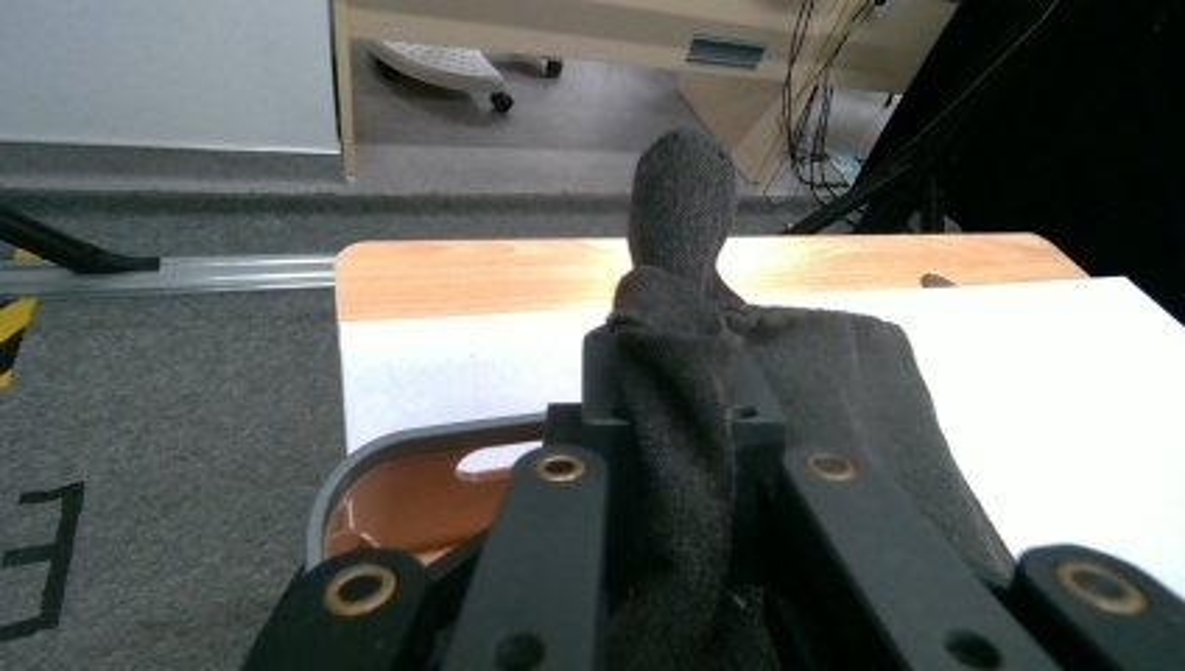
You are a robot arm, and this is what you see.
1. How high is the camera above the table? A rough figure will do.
Approx. 285 mm.
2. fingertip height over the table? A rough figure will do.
Approx. 203 mm.
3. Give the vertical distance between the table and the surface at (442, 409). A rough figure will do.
Approx. 0 mm.
